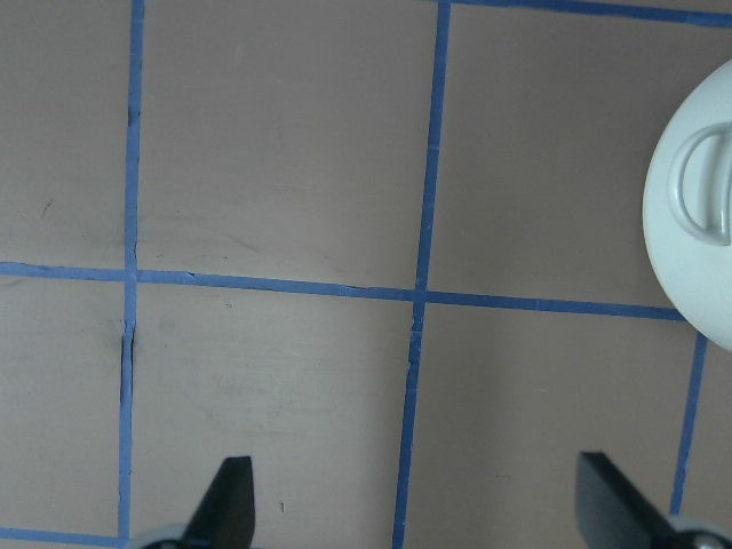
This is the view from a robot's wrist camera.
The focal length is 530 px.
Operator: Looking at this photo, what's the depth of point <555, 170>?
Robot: Point <555, 170> sits about 16.9 inches away.
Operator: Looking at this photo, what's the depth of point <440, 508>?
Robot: Point <440, 508> sits about 18.2 inches away.
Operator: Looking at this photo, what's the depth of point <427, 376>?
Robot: Point <427, 376> sits about 17.7 inches away.
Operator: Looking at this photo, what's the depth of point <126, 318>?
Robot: Point <126, 318> sits about 17.5 inches away.
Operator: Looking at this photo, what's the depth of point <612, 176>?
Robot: Point <612, 176> sits about 16.9 inches away.
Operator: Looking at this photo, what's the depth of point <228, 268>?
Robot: Point <228, 268> sits about 17.3 inches away.
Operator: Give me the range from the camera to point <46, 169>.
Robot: Roughly 16.9 inches from the viewpoint.
